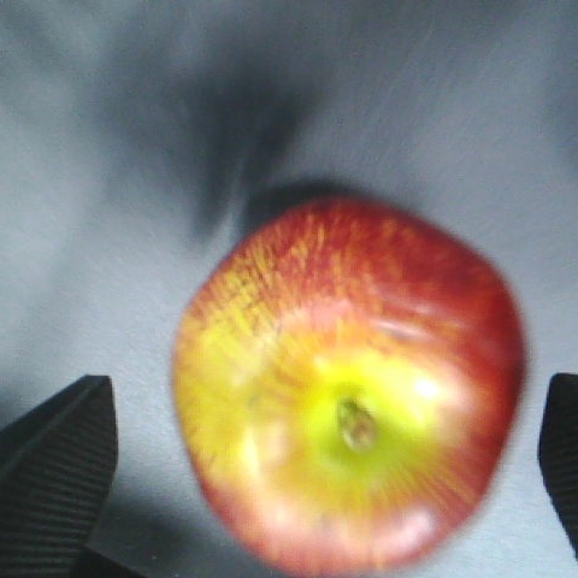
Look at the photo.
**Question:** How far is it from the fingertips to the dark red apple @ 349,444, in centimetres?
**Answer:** 1.3 centimetres.

